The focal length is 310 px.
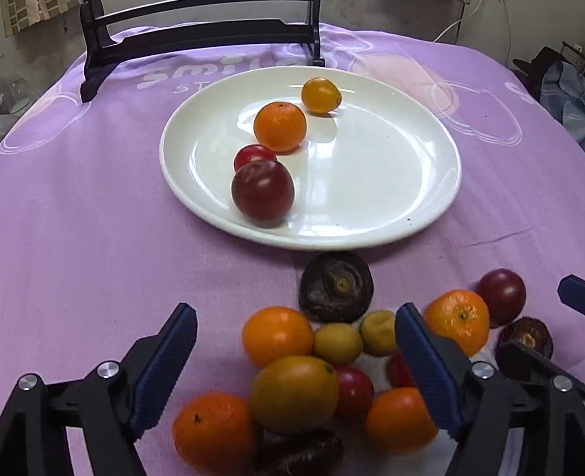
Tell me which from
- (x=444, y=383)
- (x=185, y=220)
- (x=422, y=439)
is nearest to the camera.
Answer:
(x=444, y=383)

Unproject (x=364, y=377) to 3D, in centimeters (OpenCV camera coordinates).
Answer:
(3.6, 7.0, 14.0)

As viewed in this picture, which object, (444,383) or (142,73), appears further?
(142,73)

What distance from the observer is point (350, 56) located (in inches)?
15.90

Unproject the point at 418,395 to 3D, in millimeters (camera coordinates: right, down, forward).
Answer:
(59, 75, 123)

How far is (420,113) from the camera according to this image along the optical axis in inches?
10.86

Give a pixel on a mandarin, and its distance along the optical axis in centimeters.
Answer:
[280, 126], 23.6 centimeters

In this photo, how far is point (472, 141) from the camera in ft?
0.978

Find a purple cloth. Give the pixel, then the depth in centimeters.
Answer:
(50, 225), 20.3 centimeters

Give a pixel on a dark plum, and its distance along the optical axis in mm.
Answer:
[262, 190], 185 mm

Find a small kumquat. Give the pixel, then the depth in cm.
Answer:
(321,95), 27.8 cm

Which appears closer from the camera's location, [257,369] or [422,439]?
[422,439]

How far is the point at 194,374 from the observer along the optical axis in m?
0.155

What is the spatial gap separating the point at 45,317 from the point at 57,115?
30.8 cm

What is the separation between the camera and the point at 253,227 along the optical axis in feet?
0.673

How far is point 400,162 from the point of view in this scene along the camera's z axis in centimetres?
25.9

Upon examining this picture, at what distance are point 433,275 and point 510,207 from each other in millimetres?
134

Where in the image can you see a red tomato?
(252, 156)

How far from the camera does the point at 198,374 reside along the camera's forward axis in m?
0.155

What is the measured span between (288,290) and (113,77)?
446mm

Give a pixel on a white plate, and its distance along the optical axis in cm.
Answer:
(400, 200), 23.1 cm

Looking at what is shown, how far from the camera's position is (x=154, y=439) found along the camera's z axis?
129 millimetres

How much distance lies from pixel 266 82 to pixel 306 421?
1.041 ft
